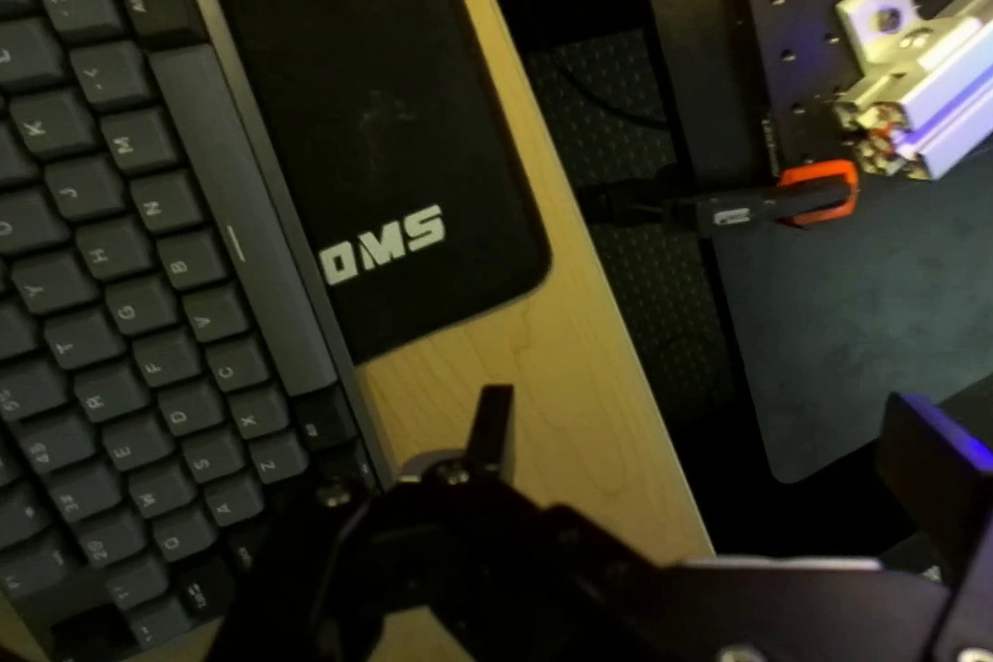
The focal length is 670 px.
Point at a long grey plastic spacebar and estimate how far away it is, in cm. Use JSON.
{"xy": [187, 70], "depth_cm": 20.2}
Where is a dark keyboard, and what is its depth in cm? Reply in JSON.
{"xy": [170, 387], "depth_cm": 22.7}
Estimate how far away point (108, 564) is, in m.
0.233
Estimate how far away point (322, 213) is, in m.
0.247
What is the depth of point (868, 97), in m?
0.317
